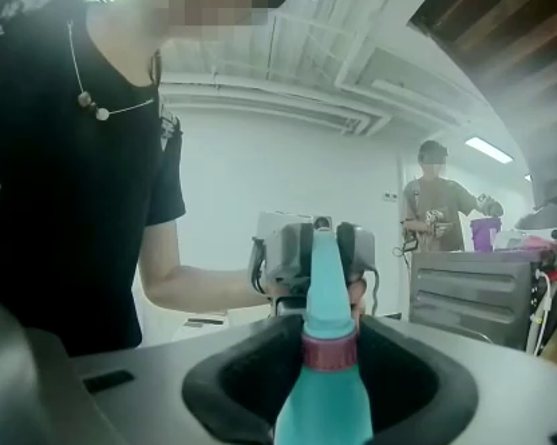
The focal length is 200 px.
### How far apart, point to point, are the surface at column 363, row 114 and the surface at column 335, row 32 (cm)? Reply in plain English.
Roughly 85 cm.

### Estimate the camera's range to the surface at column 217, row 115. (Unit: cm) Reply in plain English.
Roughly 207 cm.

### Distance to the surface at column 237, row 55 exceeds distance to the surface at column 335, row 32 by how much (cm)? Reply in plain English.
The surface at column 237, row 55 is 38 cm farther back.

### Say the depth of the surface at column 327, row 153. (Unit: cm) Reply in plain English.
It's roughly 206 cm from the lens.

### Tell me how far into the scene the surface at column 161, row 317 sits, measured from the camera. (Unit: cm) Reply in plain English.
Depth: 167 cm.

### Compute the depth of the surface at column 277, row 207 in camera coordinates. (Unit: cm) Reply in plain English.
Estimated at 200 cm.

